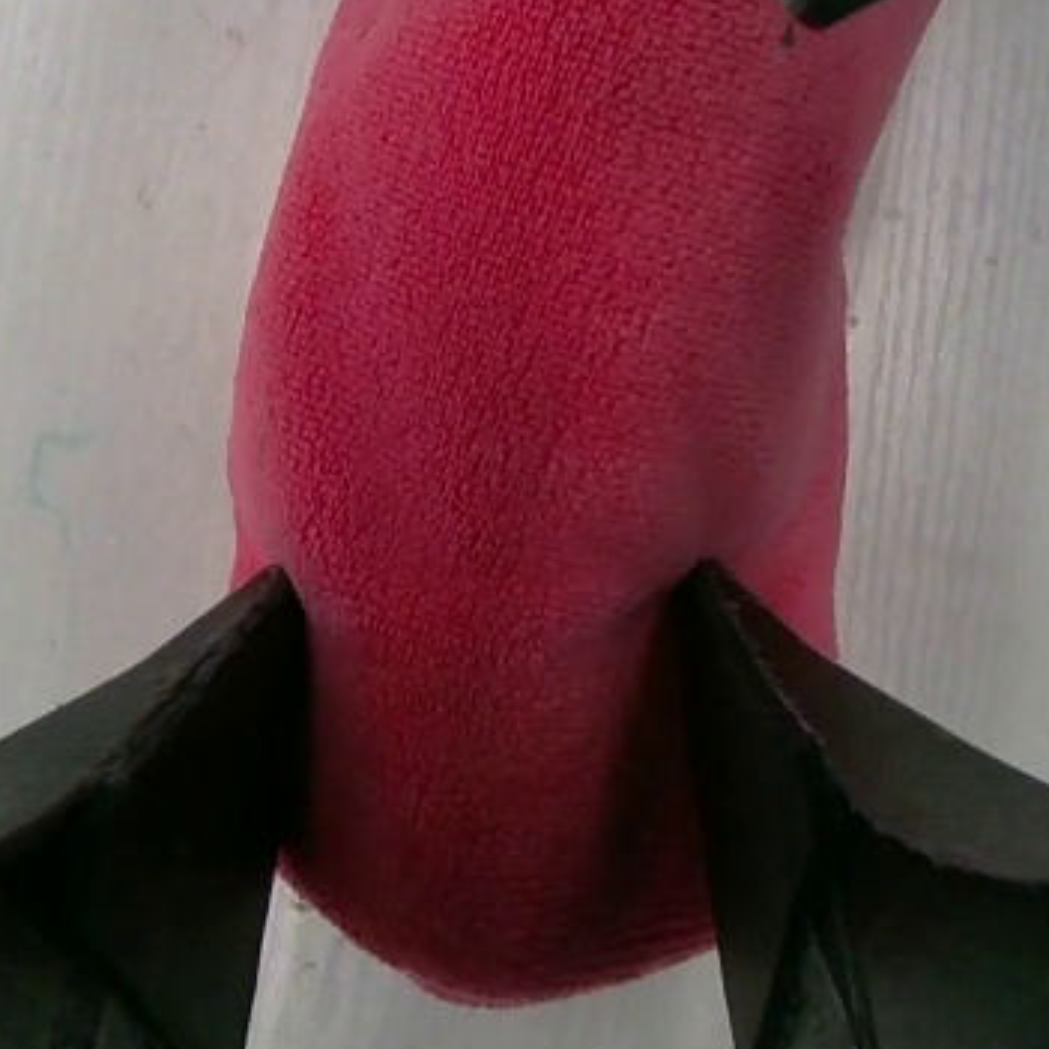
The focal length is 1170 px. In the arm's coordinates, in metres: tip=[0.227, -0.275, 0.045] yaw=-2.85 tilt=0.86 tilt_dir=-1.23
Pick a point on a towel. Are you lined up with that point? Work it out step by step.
Towel: pixel (539, 360)
Where the gripper would land if lowered straight down: (498, 578)
Error right in the picture ≈ 0.006 m
Error up in the picture ≈ 0.026 m
Picture right, in the arm's axes = (cos(yaw), sin(yaw)) = (cos(-2.85), sin(-2.85)) = (-0.958, -0.287)
Picture up, in the arm's axes = (-sin(yaw), cos(yaw)) = (0.287, -0.958)
Move = error right · picture right + error up · picture up = 0.006 · (-0.958, -0.287) + 0.026 · (0.287, -0.958) = (0.002, -0.027) m
New position = tip + move = (0.227, -0.275) + (0.002, -0.027) = (0.229, -0.302) m
Length of the move = √(0.002² + (-0.027)²) = 0.027 m
Lined up (within 0.02 m)? 0.027 ≥ 0.02, so no
